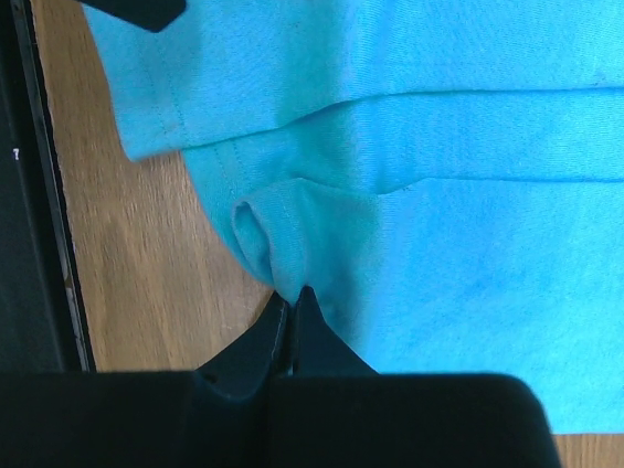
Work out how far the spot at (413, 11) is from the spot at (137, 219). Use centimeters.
about 11.8cm
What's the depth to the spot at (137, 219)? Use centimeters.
about 16.0cm
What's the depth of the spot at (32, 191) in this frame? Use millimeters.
about 160mm
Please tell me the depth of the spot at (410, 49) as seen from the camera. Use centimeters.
about 13.6cm
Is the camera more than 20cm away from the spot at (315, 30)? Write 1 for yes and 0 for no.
0
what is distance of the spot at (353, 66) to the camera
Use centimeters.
about 13.3cm
